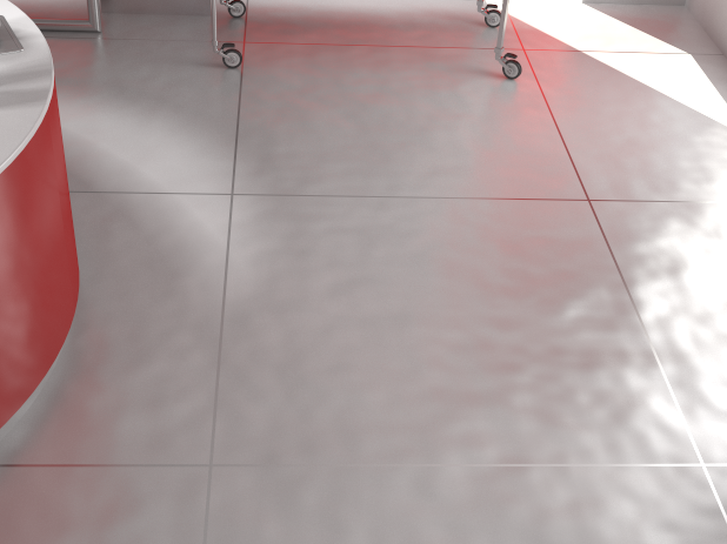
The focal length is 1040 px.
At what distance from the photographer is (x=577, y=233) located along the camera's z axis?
166 inches

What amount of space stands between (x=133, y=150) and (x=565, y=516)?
8.25 ft

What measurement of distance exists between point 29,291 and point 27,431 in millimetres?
455

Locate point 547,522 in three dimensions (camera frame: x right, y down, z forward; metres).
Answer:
(0.53, 0.72, 3.01)

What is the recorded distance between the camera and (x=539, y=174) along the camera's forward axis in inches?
180

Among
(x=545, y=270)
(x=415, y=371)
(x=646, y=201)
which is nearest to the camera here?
(x=415, y=371)

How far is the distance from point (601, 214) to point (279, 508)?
2044mm

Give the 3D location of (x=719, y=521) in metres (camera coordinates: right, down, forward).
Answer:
(1.03, 0.72, 3.05)

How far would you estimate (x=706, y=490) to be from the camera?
3141mm

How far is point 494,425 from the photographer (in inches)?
130

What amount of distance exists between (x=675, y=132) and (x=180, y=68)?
95.9 inches

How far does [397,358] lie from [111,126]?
1.96 meters

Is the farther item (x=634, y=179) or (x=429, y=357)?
(x=634, y=179)

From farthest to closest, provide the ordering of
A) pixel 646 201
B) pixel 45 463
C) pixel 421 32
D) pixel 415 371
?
pixel 421 32 > pixel 646 201 > pixel 415 371 > pixel 45 463

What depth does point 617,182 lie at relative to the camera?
14.9ft

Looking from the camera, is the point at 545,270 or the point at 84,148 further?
the point at 84,148

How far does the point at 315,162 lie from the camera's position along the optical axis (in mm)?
4544

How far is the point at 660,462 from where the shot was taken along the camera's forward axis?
3.22m

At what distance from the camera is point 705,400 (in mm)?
3461

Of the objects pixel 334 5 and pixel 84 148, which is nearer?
pixel 84 148

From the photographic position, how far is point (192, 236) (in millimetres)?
4041

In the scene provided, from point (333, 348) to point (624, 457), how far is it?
101 cm

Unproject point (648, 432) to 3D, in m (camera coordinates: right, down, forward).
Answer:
(0.90, 0.51, 3.32)
